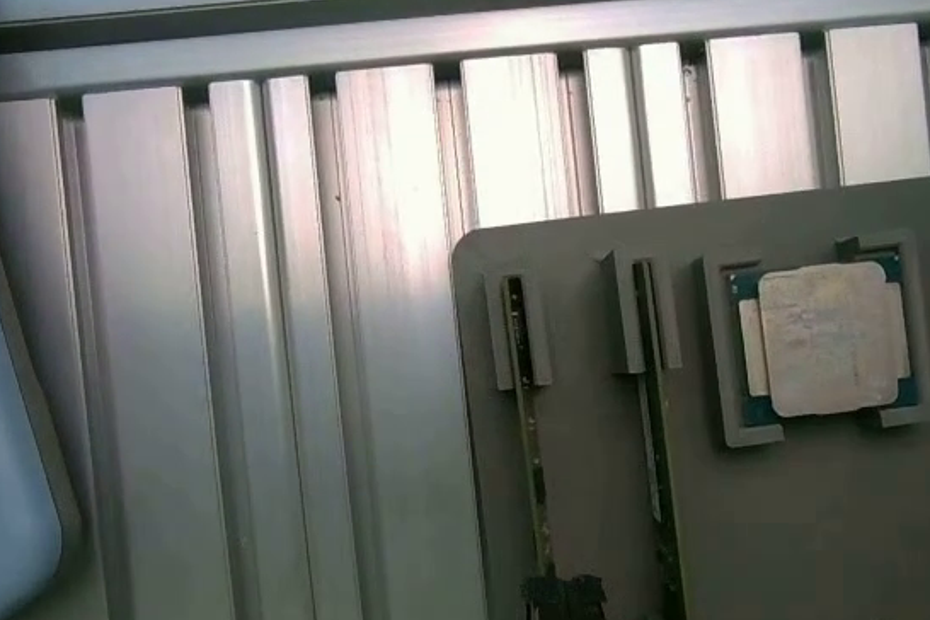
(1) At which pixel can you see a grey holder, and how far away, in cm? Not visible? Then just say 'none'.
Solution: (x=789, y=530), 20.8 centimetres
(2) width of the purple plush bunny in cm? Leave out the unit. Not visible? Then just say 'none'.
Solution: none
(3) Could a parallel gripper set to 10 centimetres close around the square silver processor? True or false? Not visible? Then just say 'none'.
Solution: true
